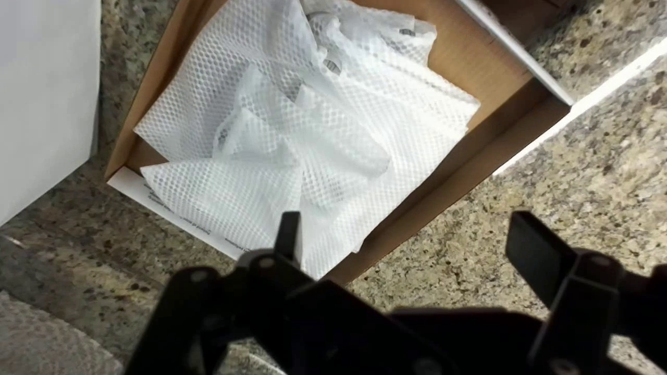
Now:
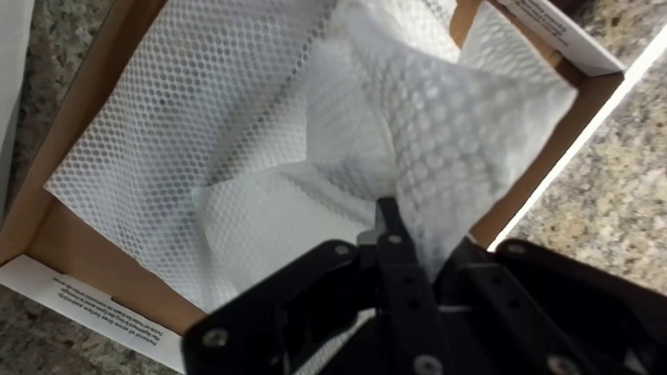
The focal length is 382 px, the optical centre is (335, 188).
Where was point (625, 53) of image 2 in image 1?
[587, 71]
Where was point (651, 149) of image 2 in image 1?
[594, 152]
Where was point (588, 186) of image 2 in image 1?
[530, 172]
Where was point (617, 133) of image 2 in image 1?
[565, 135]
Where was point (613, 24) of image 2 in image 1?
[581, 45]
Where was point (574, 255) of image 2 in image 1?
[509, 218]
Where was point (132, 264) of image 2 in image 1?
hidden
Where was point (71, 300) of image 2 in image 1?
[143, 194]
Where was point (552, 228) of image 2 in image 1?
[494, 197]
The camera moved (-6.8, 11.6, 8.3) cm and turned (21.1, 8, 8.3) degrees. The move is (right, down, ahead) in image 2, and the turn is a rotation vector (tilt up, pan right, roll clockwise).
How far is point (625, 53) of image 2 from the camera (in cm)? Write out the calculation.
Same point in image 1: (587, 71)
Lens distortion: small
With the camera's turn undone = (587, 71) rotated by (-21.1, -8, -8.3) degrees = (498, 191)
Shift in y = 191 − 53 = 138 px
Pixels from centre = 191 − 188 = 3 px
Depth = (focal length × move down − pixels from centre × move ahead) ÷ shift = (382 × 11.6 − 3 × 8.3) ÷ 138 = (4431.2 − 24.9) ÷ 138 = 4406.3 ÷ 138 = 31.9 cm
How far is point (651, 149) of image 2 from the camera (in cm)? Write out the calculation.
Same point in image 1: (594, 152)
Lens distortion: small
With the camera's turn undone = (594, 152) rotated by (-21.1, -8, -8.3) degrees = (528, 261)
Shift in x = 528 − 651 = -123 px
Pixels from centre = 528 − 335 = 193 px
Depth = (focal length × move right − pixels from centre × move ahead) ÷ shift = (382 × (-6.8) − 193 × 8.3) ÷ (-123) = (-2597.6 − 1601.9) ÷ (-123) = -4199.5 ÷ (-123) = 34.1 cm
